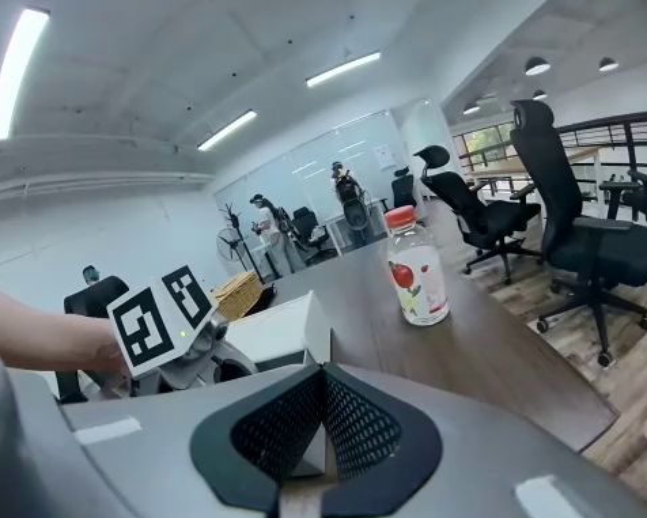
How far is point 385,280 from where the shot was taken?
1.526 ft

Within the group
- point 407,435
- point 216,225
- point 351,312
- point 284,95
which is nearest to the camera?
point 407,435

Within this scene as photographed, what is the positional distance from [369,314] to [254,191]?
177.90 inches

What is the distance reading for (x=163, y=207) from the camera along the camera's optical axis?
3383 millimetres

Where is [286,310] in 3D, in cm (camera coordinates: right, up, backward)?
(-6.4, -8.8, -34.2)

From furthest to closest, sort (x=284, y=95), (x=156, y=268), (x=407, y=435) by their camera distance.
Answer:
(x=284, y=95) > (x=156, y=268) > (x=407, y=435)

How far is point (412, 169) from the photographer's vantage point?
148.38 inches

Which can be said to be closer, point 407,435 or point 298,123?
point 407,435

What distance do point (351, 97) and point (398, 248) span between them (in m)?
4.496

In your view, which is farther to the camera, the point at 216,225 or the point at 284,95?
the point at 216,225

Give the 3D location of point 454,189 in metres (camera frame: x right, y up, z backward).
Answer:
(0.843, 0.452, -1.159)

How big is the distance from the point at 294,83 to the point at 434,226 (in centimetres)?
366.1

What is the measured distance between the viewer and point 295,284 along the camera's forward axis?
0.729 meters

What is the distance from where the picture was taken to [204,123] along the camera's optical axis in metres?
3.363

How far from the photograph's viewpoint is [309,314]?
285 mm

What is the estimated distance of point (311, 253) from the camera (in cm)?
411.2

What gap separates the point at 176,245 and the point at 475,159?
5.998 meters

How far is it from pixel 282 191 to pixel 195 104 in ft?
7.800

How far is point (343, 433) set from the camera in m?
0.080

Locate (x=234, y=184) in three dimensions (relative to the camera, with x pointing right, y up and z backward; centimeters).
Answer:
(-200.7, 169.6, -430.6)

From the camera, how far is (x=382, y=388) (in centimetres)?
7.9

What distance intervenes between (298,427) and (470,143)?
19.028 ft
